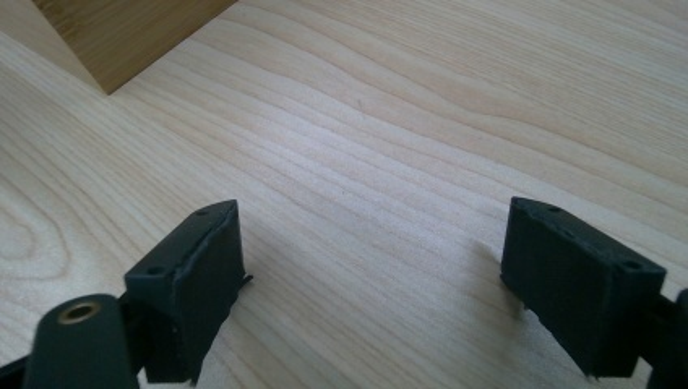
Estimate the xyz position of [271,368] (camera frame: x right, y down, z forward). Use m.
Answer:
(-0.018, 0.044, 0.089)

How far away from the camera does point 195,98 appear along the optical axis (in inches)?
5.32

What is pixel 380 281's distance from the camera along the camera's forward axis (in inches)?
3.96

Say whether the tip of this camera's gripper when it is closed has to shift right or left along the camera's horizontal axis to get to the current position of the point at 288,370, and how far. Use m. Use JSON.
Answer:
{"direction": "left", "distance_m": 0.023}

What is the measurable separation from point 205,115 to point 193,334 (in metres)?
0.09

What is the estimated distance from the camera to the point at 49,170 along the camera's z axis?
119mm

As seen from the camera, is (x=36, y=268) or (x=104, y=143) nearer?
(x=36, y=268)

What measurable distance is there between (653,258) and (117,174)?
6.70 inches

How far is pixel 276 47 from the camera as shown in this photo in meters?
0.15

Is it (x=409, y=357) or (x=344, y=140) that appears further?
(x=344, y=140)

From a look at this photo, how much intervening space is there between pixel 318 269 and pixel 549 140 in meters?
0.09

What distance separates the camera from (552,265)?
0.07 m

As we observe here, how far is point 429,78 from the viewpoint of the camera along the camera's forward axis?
0.14 m

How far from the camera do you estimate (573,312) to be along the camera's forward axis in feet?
0.22

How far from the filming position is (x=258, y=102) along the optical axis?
0.439 ft

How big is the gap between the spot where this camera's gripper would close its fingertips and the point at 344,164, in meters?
0.02

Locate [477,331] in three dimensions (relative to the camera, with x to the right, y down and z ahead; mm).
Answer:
(36, 37, 94)

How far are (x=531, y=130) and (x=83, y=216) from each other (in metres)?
0.15

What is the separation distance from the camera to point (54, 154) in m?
0.12

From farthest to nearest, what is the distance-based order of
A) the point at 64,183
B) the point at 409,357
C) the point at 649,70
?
the point at 649,70
the point at 64,183
the point at 409,357

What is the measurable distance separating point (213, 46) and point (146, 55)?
2.6 cm

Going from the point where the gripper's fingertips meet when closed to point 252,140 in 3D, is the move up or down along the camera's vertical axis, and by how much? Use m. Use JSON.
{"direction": "up", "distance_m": 0.026}

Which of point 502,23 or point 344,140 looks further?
point 502,23

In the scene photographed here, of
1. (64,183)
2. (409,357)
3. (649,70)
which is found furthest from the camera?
(649,70)

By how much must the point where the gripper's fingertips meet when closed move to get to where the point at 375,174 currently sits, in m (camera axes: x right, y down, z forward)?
(0.002, -0.013, 0.006)

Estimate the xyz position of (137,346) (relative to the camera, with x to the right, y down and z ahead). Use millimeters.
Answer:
(-33, 24, 56)

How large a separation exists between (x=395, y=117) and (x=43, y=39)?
130 mm
